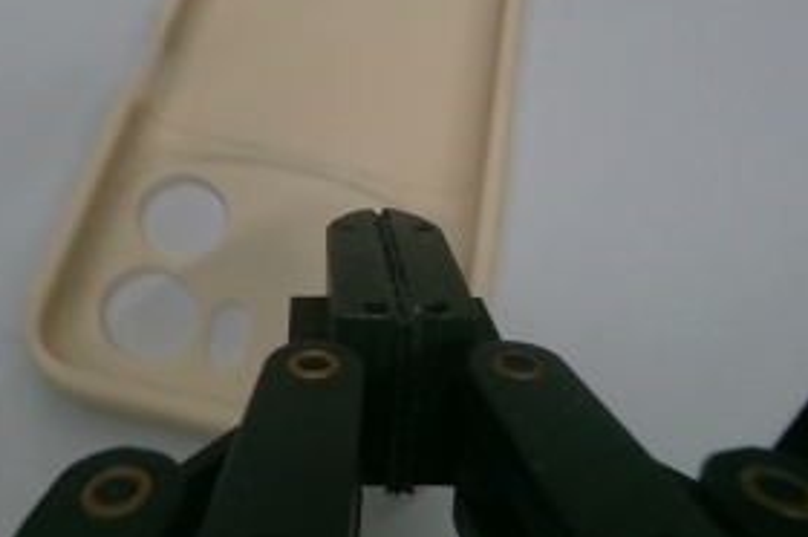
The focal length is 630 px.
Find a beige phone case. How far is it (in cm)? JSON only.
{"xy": [315, 105], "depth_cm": 14.5}
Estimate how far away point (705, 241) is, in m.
0.14
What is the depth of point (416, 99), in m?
0.15
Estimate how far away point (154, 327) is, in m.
0.12
